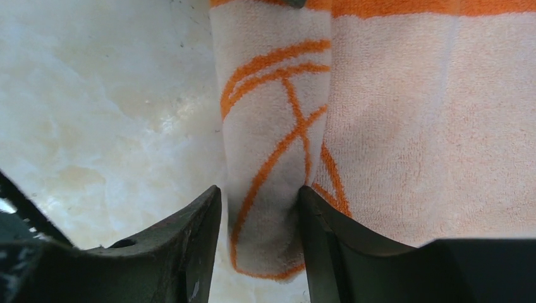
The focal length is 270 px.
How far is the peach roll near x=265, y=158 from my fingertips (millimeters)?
28
